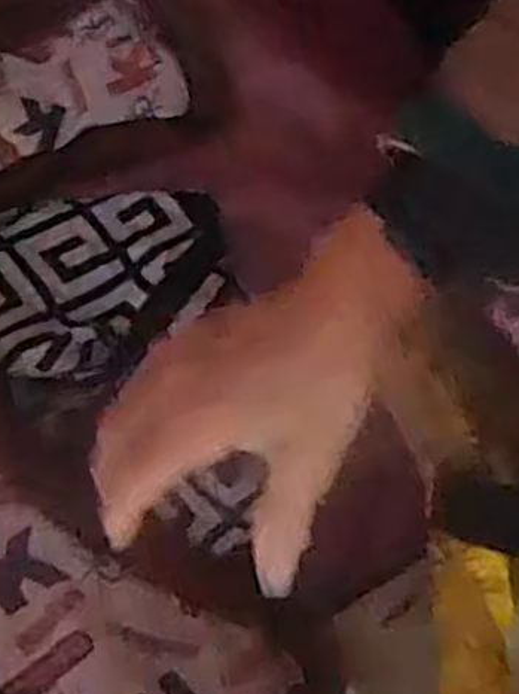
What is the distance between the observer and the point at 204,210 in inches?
22.87

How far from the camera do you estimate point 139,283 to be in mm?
540

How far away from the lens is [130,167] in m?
0.58

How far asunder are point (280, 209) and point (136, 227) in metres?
0.09

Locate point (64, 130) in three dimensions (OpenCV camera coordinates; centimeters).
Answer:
(-11.8, -13.1, 57.6)

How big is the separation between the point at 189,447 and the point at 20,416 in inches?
6.38

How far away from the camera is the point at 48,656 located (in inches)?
18.49

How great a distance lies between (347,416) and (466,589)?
0.17 m

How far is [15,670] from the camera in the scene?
18.43 inches

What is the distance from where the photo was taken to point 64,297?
548 millimetres

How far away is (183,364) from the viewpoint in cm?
39.3

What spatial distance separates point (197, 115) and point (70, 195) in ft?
0.30

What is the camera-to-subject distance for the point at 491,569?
0.50m

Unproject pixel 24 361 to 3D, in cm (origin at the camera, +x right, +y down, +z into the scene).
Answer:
(-12.5, 0.7, 52.2)

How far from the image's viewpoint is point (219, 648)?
1.592 ft

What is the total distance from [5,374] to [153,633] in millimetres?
149

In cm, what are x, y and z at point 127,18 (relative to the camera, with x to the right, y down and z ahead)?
(-8.2, -20.3, 58.3)

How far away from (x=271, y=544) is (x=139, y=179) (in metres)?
0.26
